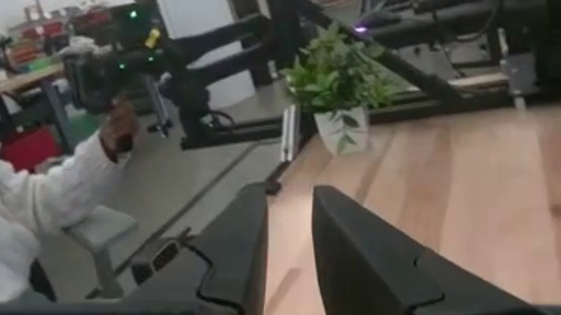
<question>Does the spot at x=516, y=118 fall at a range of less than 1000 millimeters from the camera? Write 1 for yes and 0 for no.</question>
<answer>1</answer>
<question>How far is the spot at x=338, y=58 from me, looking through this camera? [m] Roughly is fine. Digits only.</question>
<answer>0.67</answer>
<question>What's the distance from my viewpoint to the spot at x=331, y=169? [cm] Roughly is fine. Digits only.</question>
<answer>67</answer>
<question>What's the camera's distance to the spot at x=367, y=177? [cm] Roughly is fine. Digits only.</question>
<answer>62</answer>
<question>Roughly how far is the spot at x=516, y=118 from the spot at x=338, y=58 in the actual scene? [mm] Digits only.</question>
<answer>243</answer>
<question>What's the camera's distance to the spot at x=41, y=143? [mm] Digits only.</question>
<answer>3228</answer>
